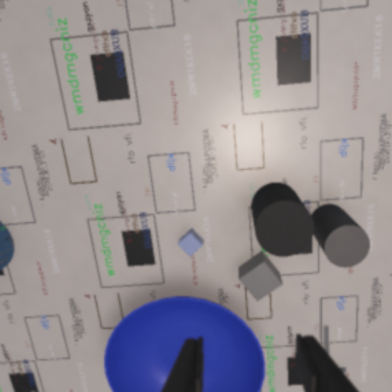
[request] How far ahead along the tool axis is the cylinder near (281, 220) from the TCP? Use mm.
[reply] 242 millimeters.
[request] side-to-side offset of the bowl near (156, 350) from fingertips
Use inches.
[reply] 3.4 inches left.
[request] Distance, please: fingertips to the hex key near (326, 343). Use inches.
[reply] 15.8 inches.
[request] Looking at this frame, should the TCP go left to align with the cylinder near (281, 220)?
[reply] Nope.
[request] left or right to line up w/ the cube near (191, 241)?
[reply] Left.
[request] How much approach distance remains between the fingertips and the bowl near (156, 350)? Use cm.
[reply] 33.5 centimeters.
